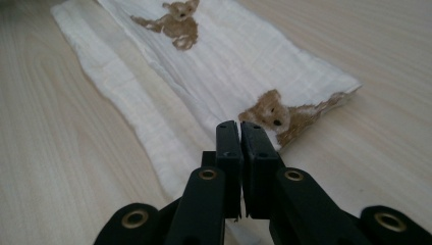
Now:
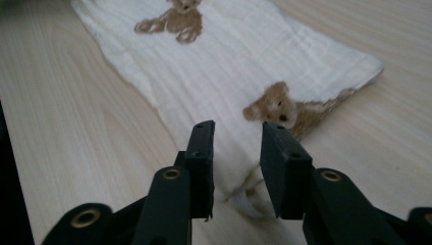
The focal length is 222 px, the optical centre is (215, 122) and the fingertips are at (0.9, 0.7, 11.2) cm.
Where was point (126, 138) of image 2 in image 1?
[100, 158]
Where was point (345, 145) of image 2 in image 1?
[316, 166]
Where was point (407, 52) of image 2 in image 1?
[375, 74]
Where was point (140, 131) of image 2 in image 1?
[115, 150]
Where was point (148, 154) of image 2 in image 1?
[121, 175]
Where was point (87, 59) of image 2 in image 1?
[63, 73]
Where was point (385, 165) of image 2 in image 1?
[351, 188]
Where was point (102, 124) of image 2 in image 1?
[74, 142]
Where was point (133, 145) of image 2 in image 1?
[107, 165]
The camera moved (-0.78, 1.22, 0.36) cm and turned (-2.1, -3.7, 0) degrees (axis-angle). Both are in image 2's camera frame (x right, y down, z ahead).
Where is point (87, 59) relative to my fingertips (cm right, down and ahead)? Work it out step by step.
Same point in image 1: (63, 73)
Lens distortion: small
Corrected for the turn = (63, 73) rotated by (2.1, 3.7, 0) degrees = (82, 67)
Disparity in y = 67 - 59 = 8 px, too small to triangulate
Depth ≈ 20.6 cm
Right of the camera = (x - centre x) × depth / focal length = (87 - 215) × 20.6 / 222 = -11.9 cm
Down from the camera = (y - centre y) × depth / focal length = (59 - 122) × 20.6 / 222 = -5.8 cm
From the fingertips = (right, down, depth) - fingertips = (-11.9, -5.8, 20.6) - (0.9, 0.7, 11.2) = (-12.8, -6.5, 9.4) cm
Between the fingers? no
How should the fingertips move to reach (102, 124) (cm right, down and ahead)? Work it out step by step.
Same point in image 1: (74, 142)
Lens distortion: small
Corrected for the turn = (74, 142) rotated by (2.1, 3.7, 0) degrees = (94, 133)
Disparity in y = 133 - 124 = 9 px, too small to triangulate
Depth ≈ 16.3 cm
Right of the camera = (x - centre x) × depth / focal length = (102 - 215) × 16.3 / 222 = -8.3 cm
Down from the camera = (y - centre y) × depth / focal length = (124 - 122) × 16.3 / 222 = 0.1 cm
From the fingertips = (right, down, depth) - fingertips = (-8.3, 0.1, 16.3) - (0.9, 0.7, 11.2) = (-9.2, -0.6, 5.1) cm
Between the fingers? no
